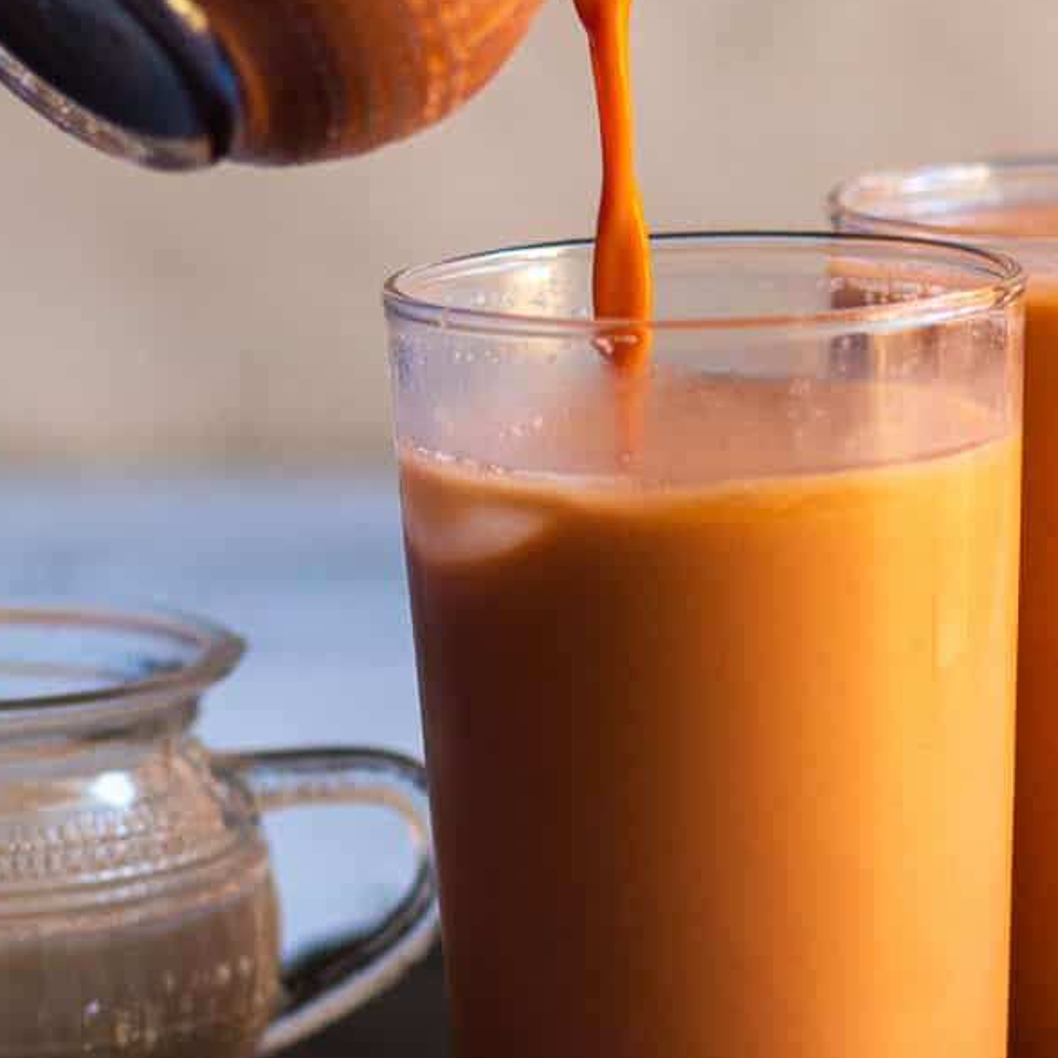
The depth at the orange milky drink located at x=721, y=775 is 557 mm.
From the image, the width of the pitcher handle located at x=381, y=938 is estimated at 22 mm.
The estimated length of the glass rim located at x=902, y=312 is 70 mm.
Of the glass rim located at x=902, y=312 and the pitcher handle located at x=381, y=938, the one in front from the camera's view is the glass rim.
